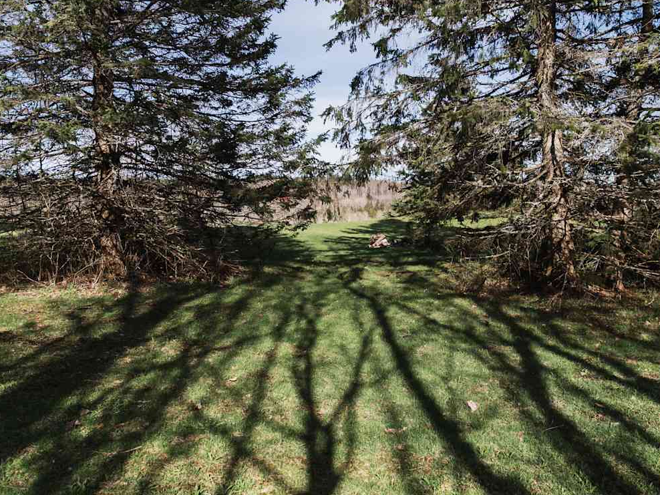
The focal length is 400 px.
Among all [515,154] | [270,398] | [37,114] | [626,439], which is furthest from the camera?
[515,154]

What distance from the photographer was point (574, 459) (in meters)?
3.29

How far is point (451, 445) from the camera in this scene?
3618 millimetres

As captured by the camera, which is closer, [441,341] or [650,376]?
[650,376]

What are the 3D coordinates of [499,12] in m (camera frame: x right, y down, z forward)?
(3.41, -4.72, 7.67)

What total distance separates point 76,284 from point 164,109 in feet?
12.9

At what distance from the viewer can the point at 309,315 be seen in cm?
745

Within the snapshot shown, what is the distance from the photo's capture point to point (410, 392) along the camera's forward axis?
15.2 feet

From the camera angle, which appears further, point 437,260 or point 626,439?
point 437,260

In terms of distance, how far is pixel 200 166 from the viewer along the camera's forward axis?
29.3 feet

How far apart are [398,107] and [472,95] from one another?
69.9 inches

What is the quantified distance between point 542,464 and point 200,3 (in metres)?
9.84

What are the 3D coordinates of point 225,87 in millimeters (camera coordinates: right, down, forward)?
(-2433, -3774, 9554)

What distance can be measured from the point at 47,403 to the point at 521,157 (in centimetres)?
925

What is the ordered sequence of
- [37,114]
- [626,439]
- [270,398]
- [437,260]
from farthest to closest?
[437,260] → [37,114] → [270,398] → [626,439]

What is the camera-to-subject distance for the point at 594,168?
7.05 meters

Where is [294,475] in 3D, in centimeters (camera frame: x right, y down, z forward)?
(-28, 184, 334)

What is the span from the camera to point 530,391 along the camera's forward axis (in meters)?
4.48

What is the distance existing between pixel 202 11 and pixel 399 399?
832 centimetres

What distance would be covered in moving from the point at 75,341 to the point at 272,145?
18.7 feet

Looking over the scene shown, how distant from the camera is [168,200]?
8.59 m

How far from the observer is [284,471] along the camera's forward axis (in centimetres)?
338

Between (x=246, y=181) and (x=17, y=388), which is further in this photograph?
(x=246, y=181)
